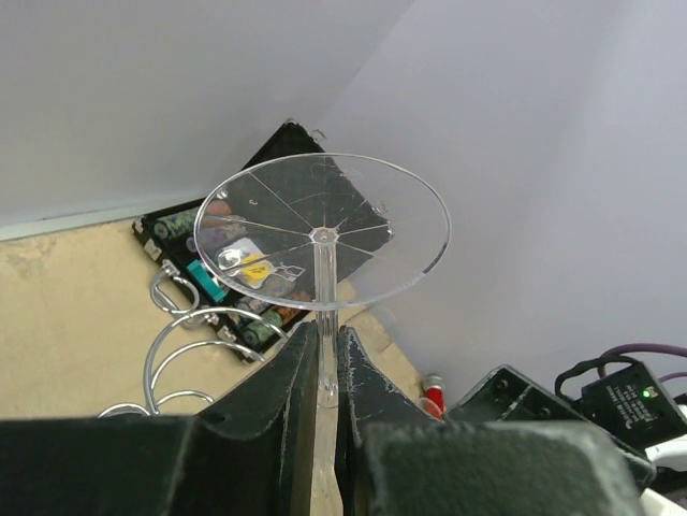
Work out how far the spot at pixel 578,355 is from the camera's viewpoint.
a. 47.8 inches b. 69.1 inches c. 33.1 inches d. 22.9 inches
c

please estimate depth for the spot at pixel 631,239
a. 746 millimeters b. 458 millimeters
a

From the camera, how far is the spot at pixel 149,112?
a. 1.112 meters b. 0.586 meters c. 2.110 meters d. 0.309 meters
b

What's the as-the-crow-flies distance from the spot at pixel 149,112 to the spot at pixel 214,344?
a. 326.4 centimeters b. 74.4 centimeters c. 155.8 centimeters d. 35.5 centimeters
d

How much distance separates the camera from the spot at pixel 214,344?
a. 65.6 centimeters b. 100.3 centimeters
a

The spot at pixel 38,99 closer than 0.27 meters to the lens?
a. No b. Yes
a

